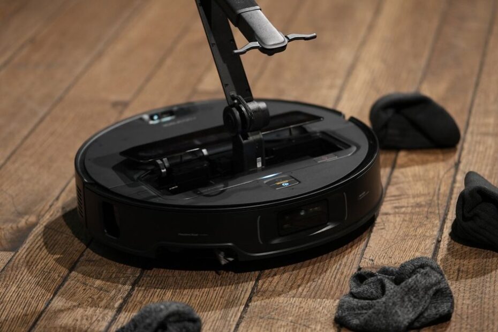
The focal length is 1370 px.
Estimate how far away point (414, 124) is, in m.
1.727
